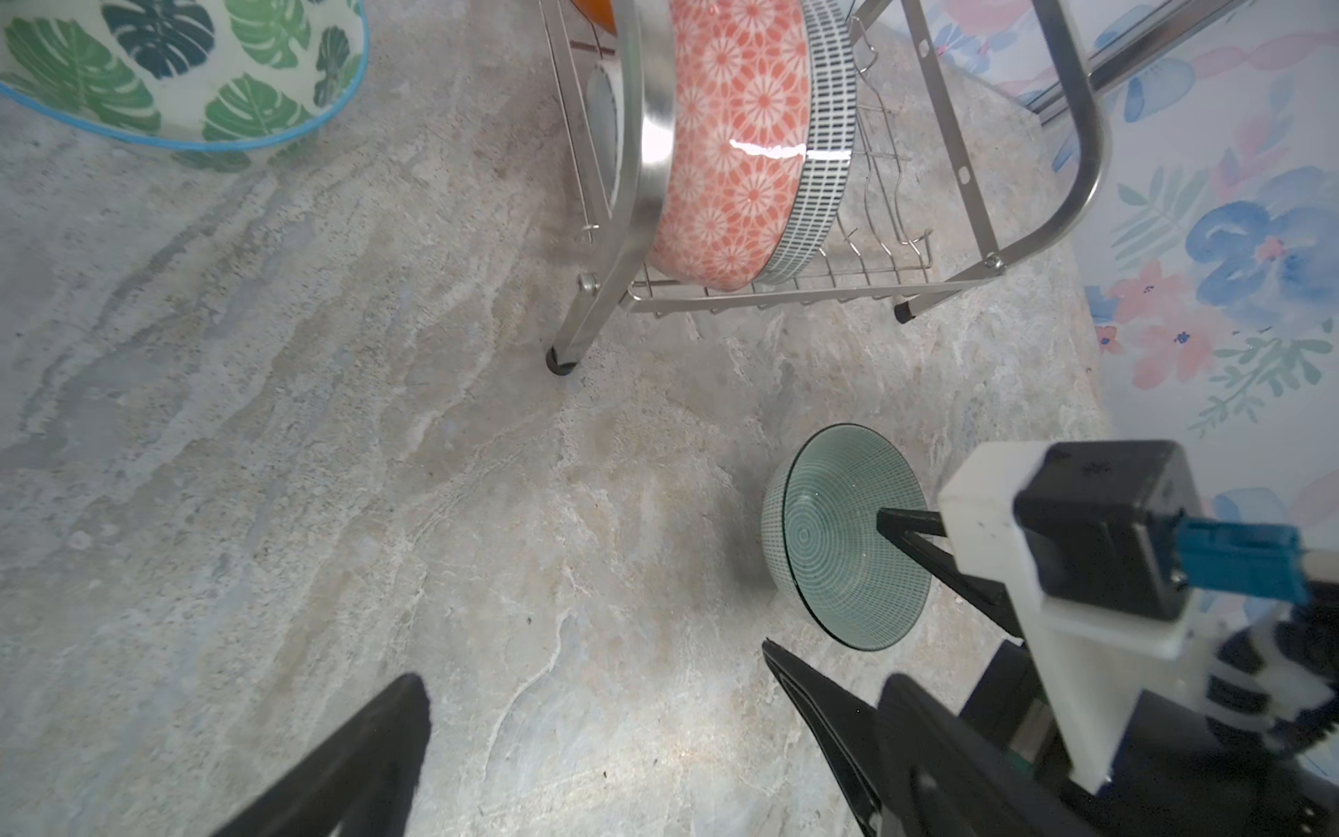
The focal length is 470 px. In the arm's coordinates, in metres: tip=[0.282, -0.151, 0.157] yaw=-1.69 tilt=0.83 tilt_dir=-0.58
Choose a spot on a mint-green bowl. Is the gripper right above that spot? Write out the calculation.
Mint-green bowl: at (853, 579)
Where the gripper would land: (519, 619)
Gap right in the picture ~ 0.191 m
Gap up in the picture ~ 0.012 m
Picture right, in the arm's axes = (cos(yaw), sin(yaw)) = (cos(-1.69), sin(-1.69)) = (-0.119, -0.993)
Picture up, in the arm's axes = (-sin(yaw), cos(yaw)) = (0.993, -0.119)
Move = gap right * picture right + gap up * picture up = 0.191 * (-0.119, -0.993) + 0.012 * (0.993, -0.119) = (-0.011, -0.191) m
Goal = tip + move = (0.282, -0.151) + (-0.011, -0.191) = (0.271, -0.342) m
Length of the move = sqrt((-0.011)**2 + (-0.191)**2) = 0.191 m
Lined up (within 0.02 m)? 0.191 >= 0.02, so no
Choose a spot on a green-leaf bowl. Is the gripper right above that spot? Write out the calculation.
Green-leaf bowl: at (211, 82)
Where the gripper would land: (519, 619)
Gap right in the picture ~ -0.145 m
Gap up in the picture ~ 0.211 m
Picture right, in the arm's axes = (cos(yaw), sin(yaw)) = (cos(-1.69), sin(-1.69)) = (-0.119, -0.993)
Picture up, in the arm's axes = (-sin(yaw), cos(yaw)) = (0.993, -0.119)
Move = gap right * picture right + gap up * picture up = -0.145 * (-0.119, -0.993) + 0.211 * (0.993, -0.119) = (0.227, 0.119) m
Goal = tip + move = (0.282, -0.151) + (0.227, 0.119) = (0.509, -0.032) m
Length of the move = sqrt(0.227**2 + 0.119**2) = 0.256 m
Lined up (within 0.02 m)? 0.256 >= 0.02, so no
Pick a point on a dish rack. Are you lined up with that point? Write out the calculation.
Dish rack: at (872, 259)
Where the gripper would land: (519, 619)
Gap right in the picture ~ 0.278 m
Gap up in the picture ~ 0.256 m
Picture right, in the arm's axes = (cos(yaw), sin(yaw)) = (cos(-1.69), sin(-1.69)) = (-0.119, -0.993)
Picture up, in the arm's axes = (-sin(yaw), cos(yaw)) = (0.993, -0.119)
Move = gap right * picture right + gap up * picture up = 0.278 * (-0.119, -0.993) + 0.256 * (0.993, -0.119) = (0.221, -0.307) m
Goal = tip + move = (0.282, -0.151) + (0.221, -0.307) = (0.503, -0.458) m
Length of the move = sqrt(0.221**2 + (-0.307)**2) = 0.378 m
Lined up (within 0.02 m)? 0.378 >= 0.02, so no
